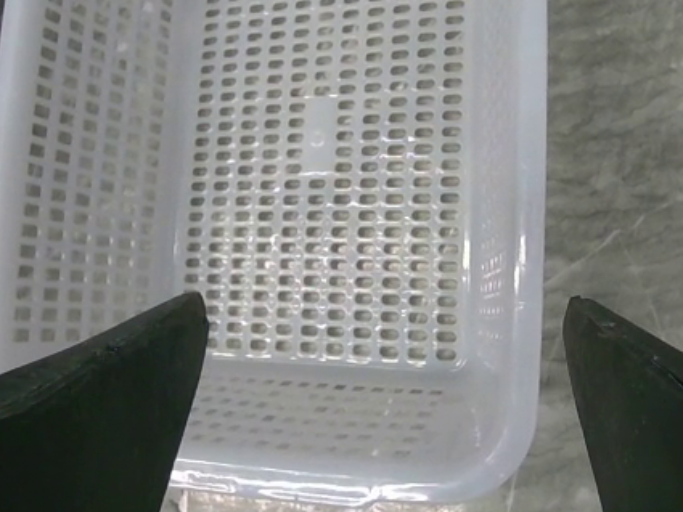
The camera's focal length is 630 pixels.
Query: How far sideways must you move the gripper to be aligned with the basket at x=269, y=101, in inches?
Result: Left: 3.2 inches
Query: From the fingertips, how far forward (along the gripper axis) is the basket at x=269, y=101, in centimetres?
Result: 23.1 centimetres
